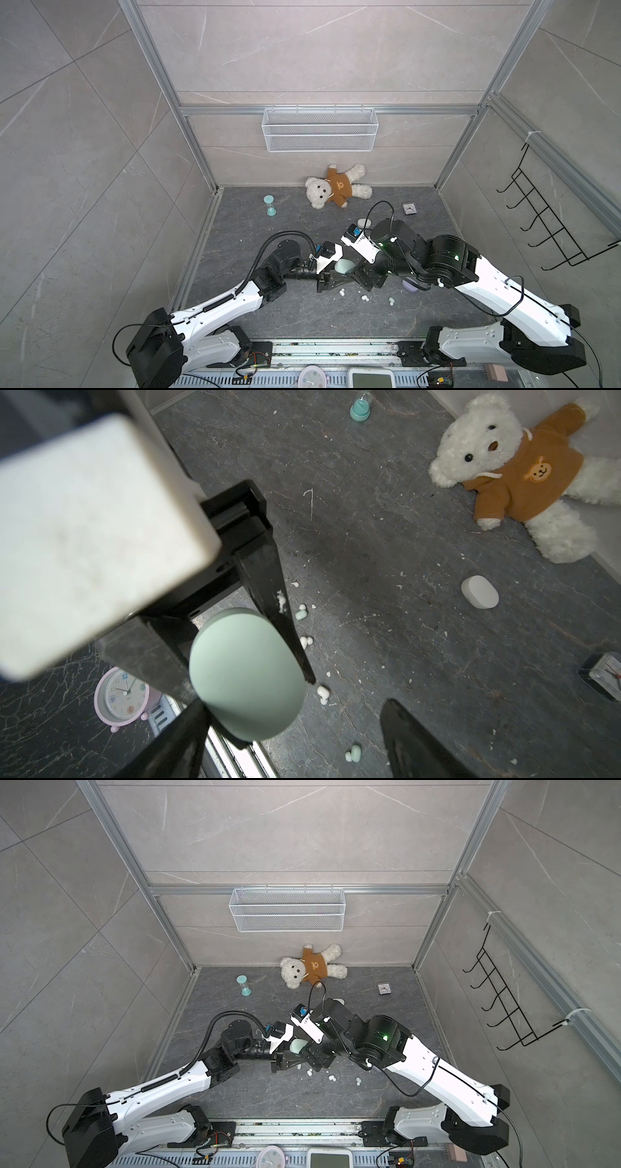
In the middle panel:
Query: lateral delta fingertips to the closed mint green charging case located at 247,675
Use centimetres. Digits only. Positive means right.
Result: -2.0
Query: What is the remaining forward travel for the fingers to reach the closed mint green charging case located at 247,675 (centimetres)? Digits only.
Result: 0.6
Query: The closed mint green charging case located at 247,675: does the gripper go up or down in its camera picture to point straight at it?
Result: up
